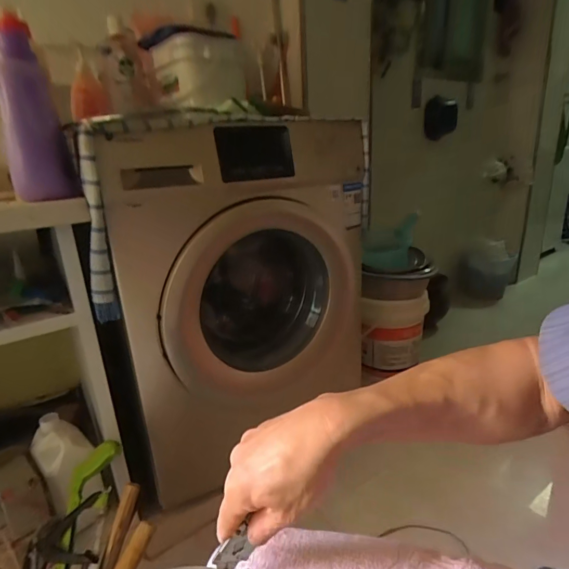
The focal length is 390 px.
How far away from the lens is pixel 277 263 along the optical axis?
1.004 m

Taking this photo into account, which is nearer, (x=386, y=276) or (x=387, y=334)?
(x=386, y=276)

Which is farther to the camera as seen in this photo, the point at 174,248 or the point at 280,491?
the point at 174,248

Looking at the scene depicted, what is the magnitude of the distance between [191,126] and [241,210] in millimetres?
170

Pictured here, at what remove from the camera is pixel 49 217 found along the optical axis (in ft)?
2.097

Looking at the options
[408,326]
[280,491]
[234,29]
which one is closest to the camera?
[280,491]

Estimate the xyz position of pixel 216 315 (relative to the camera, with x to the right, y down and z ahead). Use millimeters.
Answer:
(-218, 99, 1243)

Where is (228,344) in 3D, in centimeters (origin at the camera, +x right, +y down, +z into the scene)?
(-13.4, 14.2, 92.1)

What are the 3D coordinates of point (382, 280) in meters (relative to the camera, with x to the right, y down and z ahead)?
(0.321, -0.015, 1.272)

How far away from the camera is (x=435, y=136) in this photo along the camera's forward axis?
2085 millimetres

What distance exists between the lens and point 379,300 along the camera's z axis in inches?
53.47

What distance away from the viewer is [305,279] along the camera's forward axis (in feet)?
3.442

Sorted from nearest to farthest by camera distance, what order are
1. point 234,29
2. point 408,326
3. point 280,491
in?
point 280,491 < point 234,29 < point 408,326

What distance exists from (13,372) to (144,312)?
632 millimetres

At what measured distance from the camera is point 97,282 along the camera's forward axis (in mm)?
683

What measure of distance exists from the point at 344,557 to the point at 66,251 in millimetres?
632

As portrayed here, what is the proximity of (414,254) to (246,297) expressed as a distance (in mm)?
613

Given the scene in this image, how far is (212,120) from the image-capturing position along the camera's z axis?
68.1 cm

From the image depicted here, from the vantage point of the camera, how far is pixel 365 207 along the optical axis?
946mm

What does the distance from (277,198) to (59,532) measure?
2.388 ft

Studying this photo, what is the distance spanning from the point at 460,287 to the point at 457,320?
170mm

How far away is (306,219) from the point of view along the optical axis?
33.01 inches
